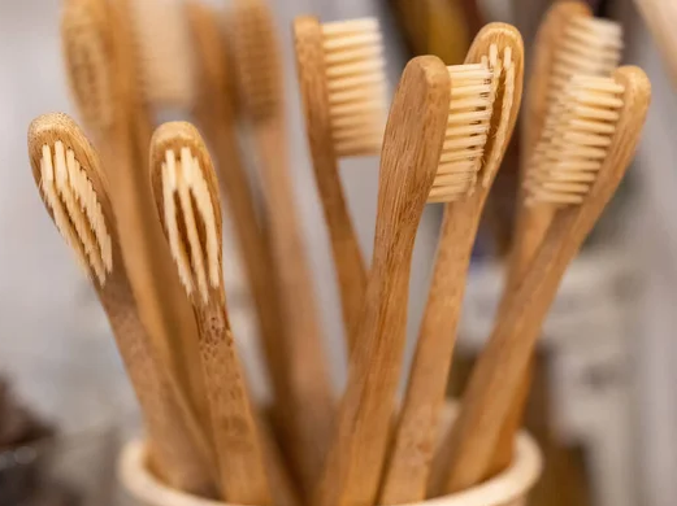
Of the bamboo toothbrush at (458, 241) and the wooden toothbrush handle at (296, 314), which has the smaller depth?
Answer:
the bamboo toothbrush
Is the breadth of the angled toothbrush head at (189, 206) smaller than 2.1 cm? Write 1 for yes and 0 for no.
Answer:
1
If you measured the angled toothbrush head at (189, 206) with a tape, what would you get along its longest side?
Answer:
3.0 cm
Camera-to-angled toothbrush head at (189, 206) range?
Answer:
20.2 cm
